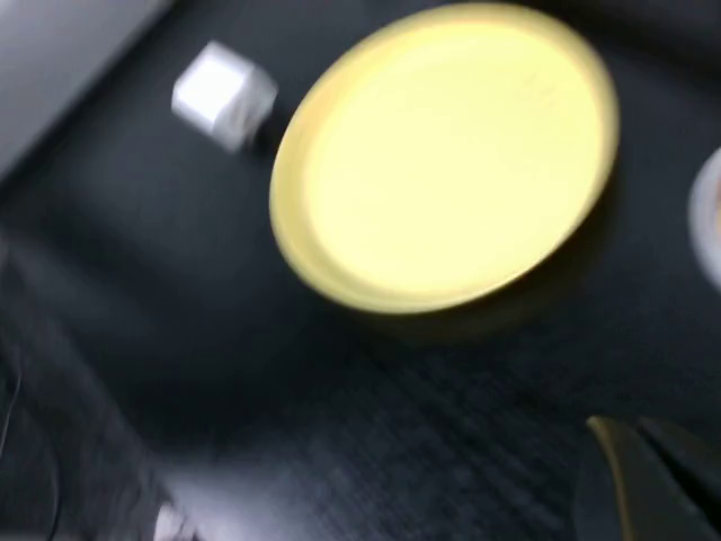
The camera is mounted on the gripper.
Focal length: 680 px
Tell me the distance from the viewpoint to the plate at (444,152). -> about 385 millimeters
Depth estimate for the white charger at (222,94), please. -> about 438 millimeters
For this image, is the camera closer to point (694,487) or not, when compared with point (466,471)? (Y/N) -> Y
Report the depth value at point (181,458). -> about 382 millimeters
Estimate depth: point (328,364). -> about 365 millimeters
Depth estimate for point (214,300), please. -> about 414 millimeters
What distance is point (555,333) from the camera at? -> about 321 millimeters
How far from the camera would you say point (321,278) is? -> about 382 millimeters
